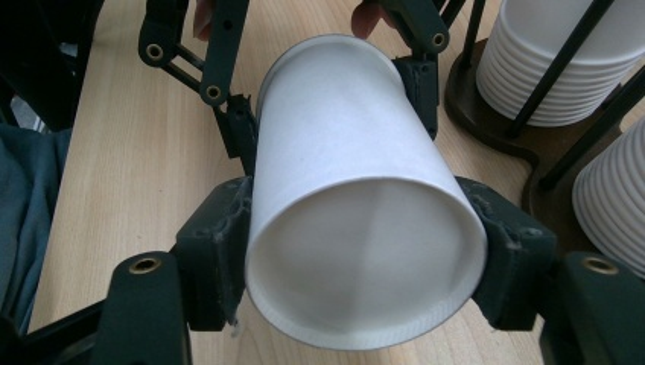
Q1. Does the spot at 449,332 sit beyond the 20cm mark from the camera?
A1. No.

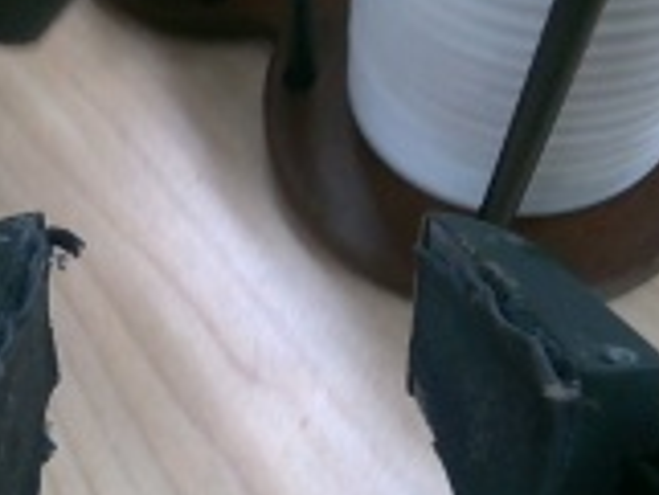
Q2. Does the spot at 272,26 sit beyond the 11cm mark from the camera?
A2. Yes.

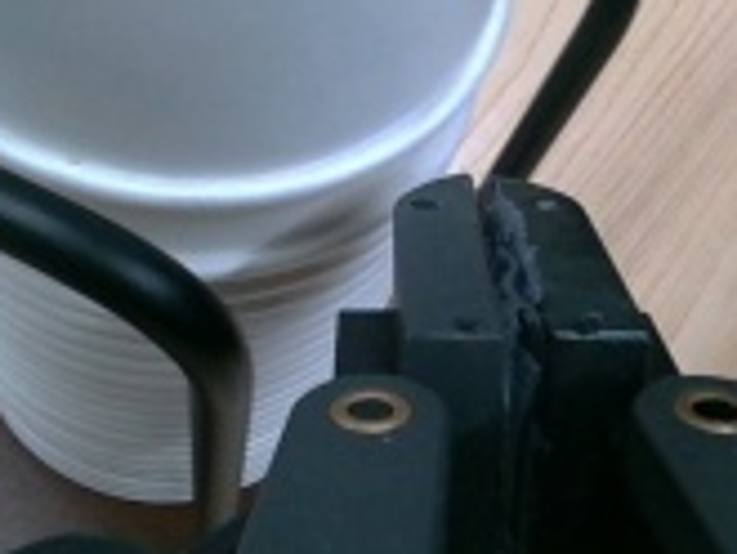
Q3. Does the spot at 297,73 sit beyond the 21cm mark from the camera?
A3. No.

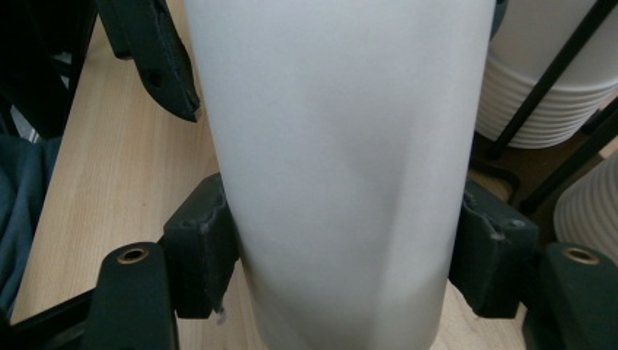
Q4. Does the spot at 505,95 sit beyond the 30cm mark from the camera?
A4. No.

